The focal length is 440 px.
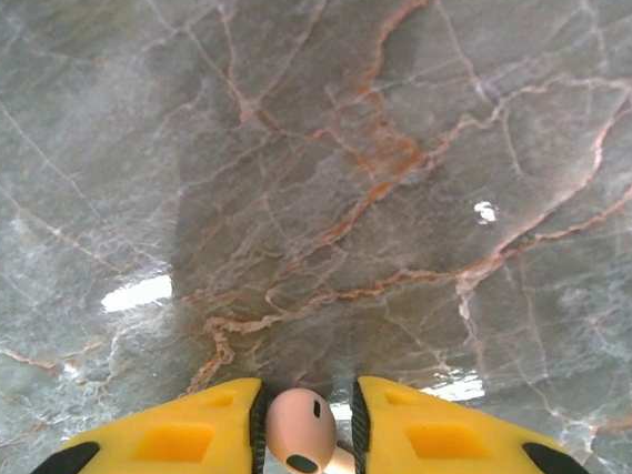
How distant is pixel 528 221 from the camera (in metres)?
0.074

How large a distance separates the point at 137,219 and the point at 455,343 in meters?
0.064

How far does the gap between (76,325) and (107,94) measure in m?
0.046

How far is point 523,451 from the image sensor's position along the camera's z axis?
61 mm

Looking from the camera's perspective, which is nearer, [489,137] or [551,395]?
[489,137]

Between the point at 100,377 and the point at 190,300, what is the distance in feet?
0.096

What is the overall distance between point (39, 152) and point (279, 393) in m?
0.064

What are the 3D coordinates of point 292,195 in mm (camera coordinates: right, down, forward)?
(-4, -7, 72)

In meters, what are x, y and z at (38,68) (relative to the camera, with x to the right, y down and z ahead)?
(-0.041, -0.025, 0.063)

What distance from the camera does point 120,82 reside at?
0.209 ft

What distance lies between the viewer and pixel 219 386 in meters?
0.082

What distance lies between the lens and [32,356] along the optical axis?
0.287 ft

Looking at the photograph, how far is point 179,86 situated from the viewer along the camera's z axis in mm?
64

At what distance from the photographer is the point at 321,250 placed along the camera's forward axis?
0.076 metres

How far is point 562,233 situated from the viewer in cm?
7.5

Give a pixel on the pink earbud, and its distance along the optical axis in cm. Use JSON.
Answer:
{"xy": [300, 434], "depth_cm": 8.6}

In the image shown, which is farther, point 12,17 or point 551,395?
point 551,395
